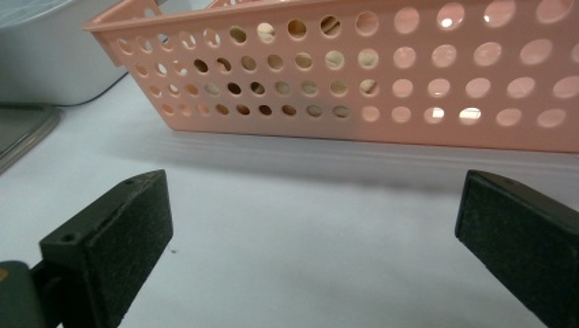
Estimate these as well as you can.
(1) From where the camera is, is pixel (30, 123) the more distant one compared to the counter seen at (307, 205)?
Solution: yes
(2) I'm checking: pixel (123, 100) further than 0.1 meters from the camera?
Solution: yes
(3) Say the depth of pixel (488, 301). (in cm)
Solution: roughly 10.5 centimeters
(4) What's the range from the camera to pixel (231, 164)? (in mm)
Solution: roughly 185 millimeters
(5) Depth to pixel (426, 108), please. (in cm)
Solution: roughly 14.0 centimeters
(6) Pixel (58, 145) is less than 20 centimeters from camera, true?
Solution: no
